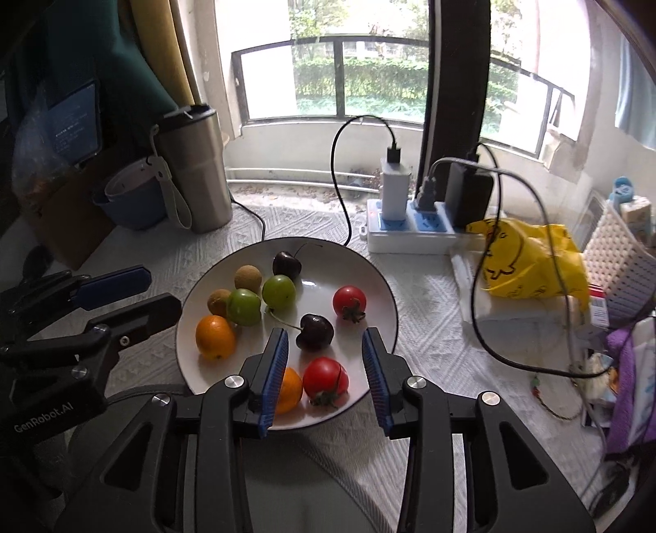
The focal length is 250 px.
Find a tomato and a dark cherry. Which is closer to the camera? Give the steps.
Tomato: at (324, 378), depth ≈ 14.6 cm
Dark cherry: at (317, 332), depth ≈ 17.8 cm
Compare the depths: 14.6 < 17.8
Closer: tomato
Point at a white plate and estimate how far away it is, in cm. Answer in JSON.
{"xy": [331, 265], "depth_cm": 23.5}
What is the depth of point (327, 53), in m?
1.223
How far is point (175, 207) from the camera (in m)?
0.263
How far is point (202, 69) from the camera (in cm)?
122.4
